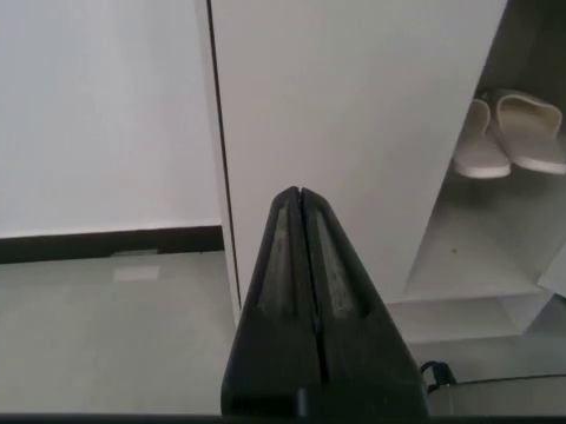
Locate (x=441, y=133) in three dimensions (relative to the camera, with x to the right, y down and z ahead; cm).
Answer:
(19.0, -9.4, 46.8)

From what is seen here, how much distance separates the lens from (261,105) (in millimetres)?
423

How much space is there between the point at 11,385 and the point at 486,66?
108.0 cm

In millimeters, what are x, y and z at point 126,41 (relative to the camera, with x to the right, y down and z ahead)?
(-258, -282, 629)

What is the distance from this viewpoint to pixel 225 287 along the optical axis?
881mm

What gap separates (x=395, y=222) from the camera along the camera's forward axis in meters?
0.560

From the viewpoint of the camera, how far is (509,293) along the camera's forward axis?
0.700 meters

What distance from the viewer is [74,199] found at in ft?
2.706

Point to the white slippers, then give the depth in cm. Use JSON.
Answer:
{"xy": [512, 134], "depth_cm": 60.2}

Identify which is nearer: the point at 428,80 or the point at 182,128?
the point at 428,80

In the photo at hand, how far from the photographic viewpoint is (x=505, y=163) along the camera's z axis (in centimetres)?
53.7

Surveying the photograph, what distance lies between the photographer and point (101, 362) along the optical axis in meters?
0.740

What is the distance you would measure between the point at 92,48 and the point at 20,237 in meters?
0.501

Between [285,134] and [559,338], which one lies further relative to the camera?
[559,338]

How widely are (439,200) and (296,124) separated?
0.567m

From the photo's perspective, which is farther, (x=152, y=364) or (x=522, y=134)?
(x=152, y=364)

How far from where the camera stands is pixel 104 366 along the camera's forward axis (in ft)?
2.402

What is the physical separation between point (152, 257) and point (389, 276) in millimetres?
582
